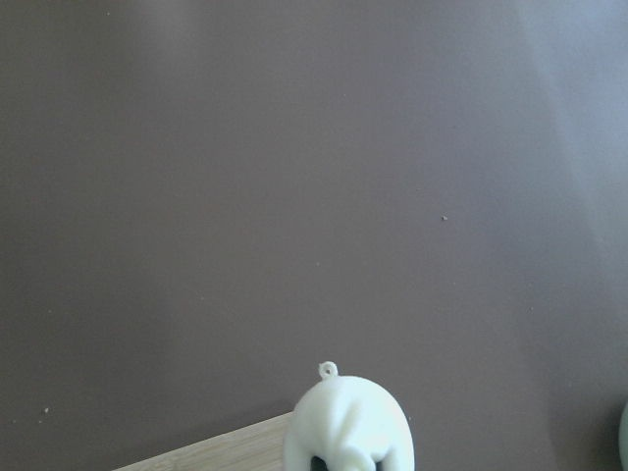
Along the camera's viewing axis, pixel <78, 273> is 26.2 cm out.
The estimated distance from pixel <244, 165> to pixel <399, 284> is 13.5 cm.
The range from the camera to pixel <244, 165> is 30.6 cm.
